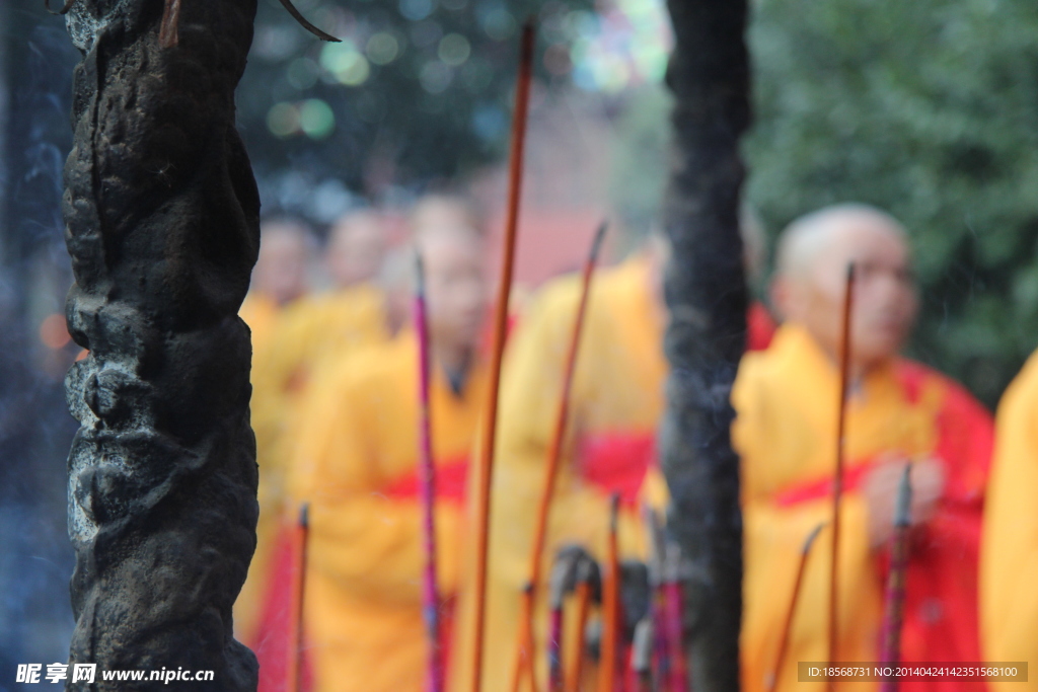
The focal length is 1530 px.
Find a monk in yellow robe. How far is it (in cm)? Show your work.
Location: (263, 326)
Edge pixels: (247, 637), (282, 220)
Apparent size = √((282 - 247)² + (637 - 220)²) = 418 px
Real size ≈ 125.0 cm
Depth = focal length × real size / apparent size = 1530 × 125.0 / 418 = 457.5 cm
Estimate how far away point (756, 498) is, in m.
3.399
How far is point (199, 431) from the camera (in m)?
1.866
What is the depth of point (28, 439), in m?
2.561
